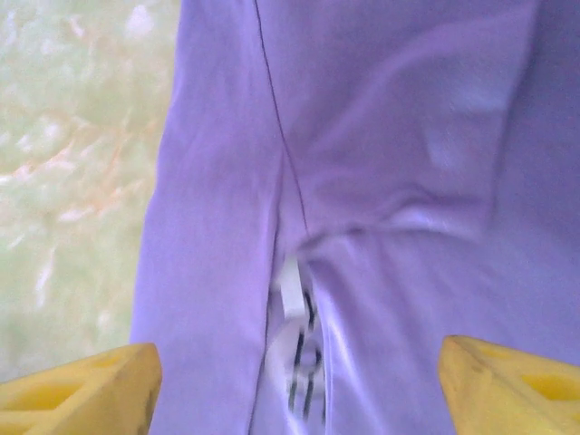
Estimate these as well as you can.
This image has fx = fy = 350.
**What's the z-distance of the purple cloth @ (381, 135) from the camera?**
roughly 16.5 centimetres

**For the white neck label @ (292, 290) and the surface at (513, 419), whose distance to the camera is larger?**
the white neck label @ (292, 290)

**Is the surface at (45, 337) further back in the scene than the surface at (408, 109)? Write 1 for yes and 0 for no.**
1

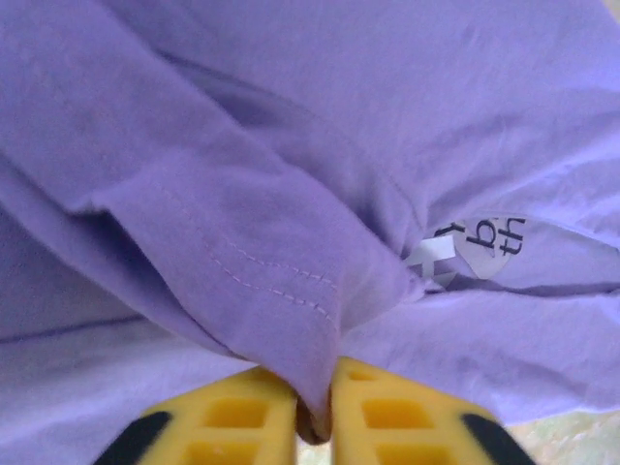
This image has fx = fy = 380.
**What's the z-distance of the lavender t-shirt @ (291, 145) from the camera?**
roughly 12.9 centimetres

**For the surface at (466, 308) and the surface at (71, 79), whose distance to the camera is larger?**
the surface at (466, 308)

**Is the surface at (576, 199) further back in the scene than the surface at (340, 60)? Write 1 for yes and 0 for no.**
1

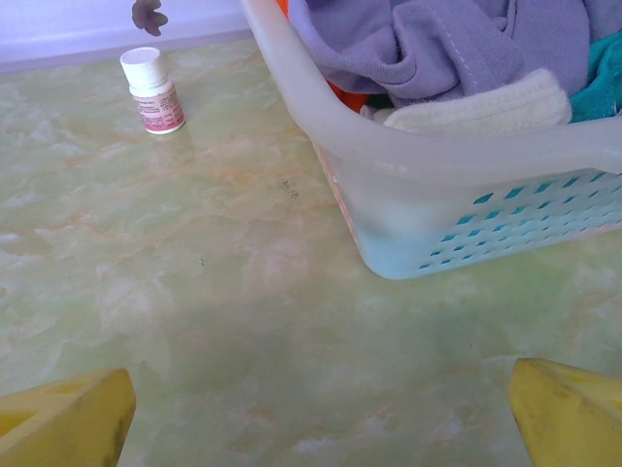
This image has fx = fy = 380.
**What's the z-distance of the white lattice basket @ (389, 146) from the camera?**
roughly 8.9 centimetres

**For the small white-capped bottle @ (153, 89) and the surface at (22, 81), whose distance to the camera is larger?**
the surface at (22, 81)

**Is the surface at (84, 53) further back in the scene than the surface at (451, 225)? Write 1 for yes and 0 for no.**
1

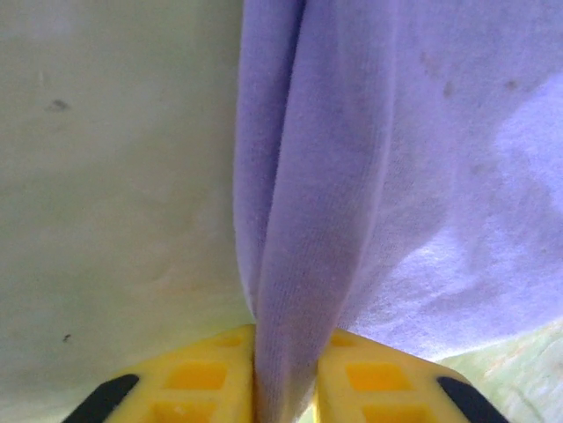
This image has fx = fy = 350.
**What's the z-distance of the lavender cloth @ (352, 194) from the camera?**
roughly 7.8 centimetres

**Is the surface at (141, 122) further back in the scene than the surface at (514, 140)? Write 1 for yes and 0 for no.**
0

